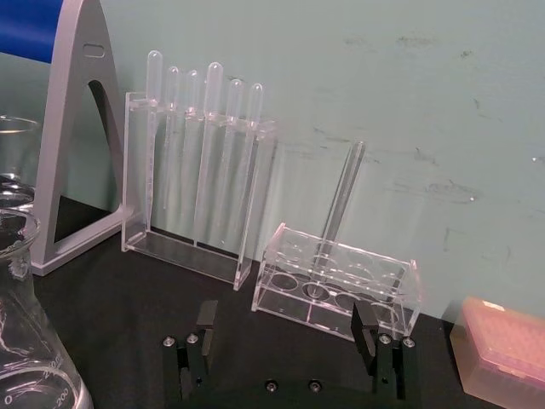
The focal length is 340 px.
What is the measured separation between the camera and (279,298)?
368 mm

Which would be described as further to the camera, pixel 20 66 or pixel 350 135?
pixel 20 66

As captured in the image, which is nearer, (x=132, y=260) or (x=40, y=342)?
(x=40, y=342)

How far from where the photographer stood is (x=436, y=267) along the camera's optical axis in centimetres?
38.0

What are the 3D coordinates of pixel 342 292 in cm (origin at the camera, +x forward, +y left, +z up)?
(38.5, -8.3, -10.1)

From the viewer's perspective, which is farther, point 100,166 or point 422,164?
point 100,166

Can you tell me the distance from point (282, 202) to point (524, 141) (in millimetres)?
251

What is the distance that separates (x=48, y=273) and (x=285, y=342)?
0.250 meters

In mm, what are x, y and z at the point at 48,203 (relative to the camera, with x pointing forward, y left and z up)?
(326, 218, 2)

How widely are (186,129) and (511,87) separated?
335 millimetres

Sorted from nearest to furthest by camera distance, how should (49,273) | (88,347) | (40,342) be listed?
(40,342) < (88,347) < (49,273)

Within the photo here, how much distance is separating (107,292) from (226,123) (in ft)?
0.678

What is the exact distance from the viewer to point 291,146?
382 mm

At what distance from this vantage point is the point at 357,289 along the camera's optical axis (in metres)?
0.394

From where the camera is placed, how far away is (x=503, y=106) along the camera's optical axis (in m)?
0.311

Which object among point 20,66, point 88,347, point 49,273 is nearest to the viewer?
point 88,347

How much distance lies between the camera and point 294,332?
33.3 cm

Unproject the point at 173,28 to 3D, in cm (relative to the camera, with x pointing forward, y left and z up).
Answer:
(37.7, 11.0, 20.0)

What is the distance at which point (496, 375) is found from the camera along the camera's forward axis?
11.21 inches

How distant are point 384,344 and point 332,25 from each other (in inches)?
11.93

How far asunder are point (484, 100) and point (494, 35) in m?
0.056

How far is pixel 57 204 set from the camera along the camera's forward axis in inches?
13.12

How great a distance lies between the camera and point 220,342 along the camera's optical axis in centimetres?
30.2
